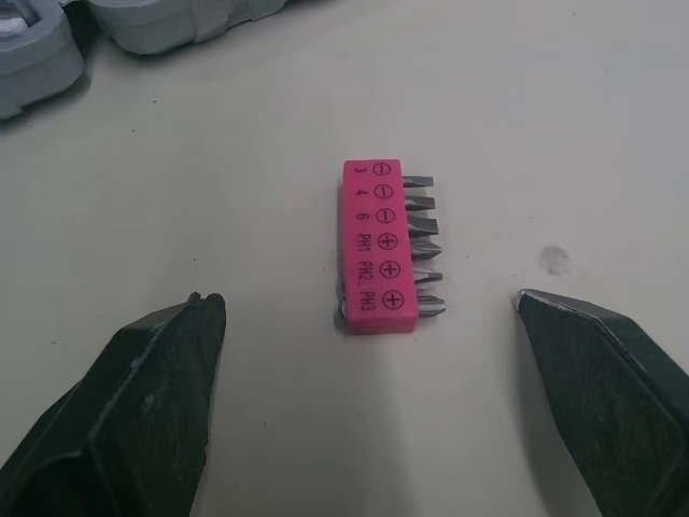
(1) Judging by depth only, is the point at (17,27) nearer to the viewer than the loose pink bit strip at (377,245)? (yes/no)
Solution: no
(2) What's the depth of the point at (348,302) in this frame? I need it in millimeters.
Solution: 91 mm
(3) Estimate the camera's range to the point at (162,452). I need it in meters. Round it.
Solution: 0.06 m
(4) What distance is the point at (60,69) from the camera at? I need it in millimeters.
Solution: 127 mm
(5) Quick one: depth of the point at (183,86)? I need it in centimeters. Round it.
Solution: 14 cm
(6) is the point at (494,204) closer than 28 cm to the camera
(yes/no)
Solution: yes
